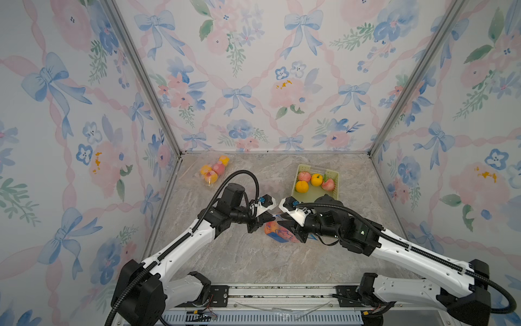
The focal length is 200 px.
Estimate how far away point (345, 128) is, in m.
1.13
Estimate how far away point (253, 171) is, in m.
1.14
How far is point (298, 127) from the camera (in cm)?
112.8
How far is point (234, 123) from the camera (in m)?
1.11
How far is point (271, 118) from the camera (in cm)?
108.7
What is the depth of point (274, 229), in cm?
79.1
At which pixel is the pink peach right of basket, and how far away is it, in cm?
(329, 185), 100.7 cm
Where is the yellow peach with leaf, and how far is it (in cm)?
(316, 179), 104.0 cm
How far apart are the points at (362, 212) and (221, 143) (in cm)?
84.8
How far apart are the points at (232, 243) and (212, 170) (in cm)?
40.0
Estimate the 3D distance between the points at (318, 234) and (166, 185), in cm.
90.6
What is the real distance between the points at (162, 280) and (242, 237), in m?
0.50
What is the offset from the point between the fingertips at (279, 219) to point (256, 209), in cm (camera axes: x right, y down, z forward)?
-7.7, -4.0, -4.0
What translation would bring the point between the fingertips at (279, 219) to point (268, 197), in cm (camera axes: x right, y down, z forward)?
-3.9, -7.9, -3.7
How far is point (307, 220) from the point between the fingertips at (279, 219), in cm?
11.6
